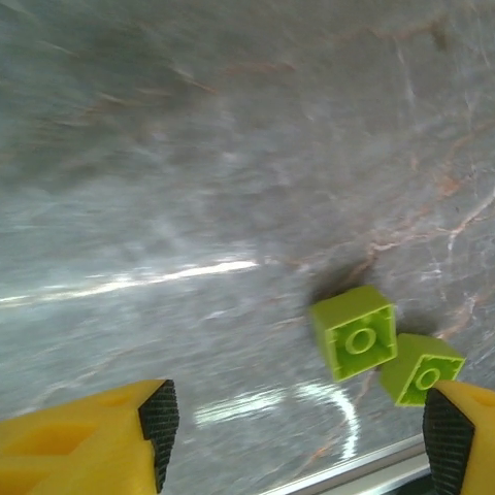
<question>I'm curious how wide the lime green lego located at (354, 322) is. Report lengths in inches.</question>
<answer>To fit around the lime green lego located at (354, 322), the fingers should spread 1.4 inches.</answer>
